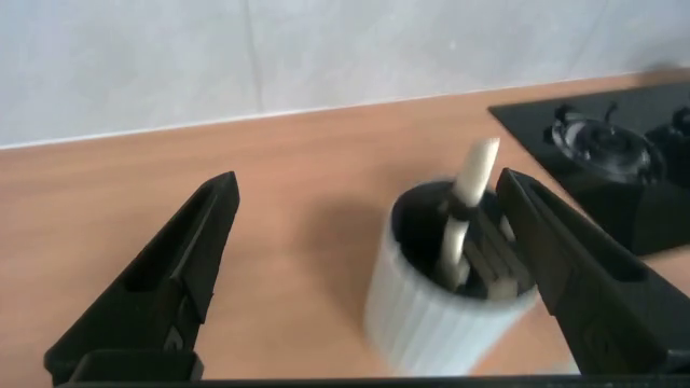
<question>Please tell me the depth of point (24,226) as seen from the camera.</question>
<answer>51.2 centimeters.</answer>
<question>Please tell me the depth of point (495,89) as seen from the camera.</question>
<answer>89.0 centimeters.</answer>
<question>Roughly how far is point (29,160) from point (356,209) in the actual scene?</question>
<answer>58.4 centimeters.</answer>
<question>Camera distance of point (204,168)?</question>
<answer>61.8 centimeters.</answer>
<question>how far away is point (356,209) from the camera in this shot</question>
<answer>58.2 centimeters.</answer>
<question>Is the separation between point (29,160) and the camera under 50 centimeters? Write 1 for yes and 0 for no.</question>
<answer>0</answer>
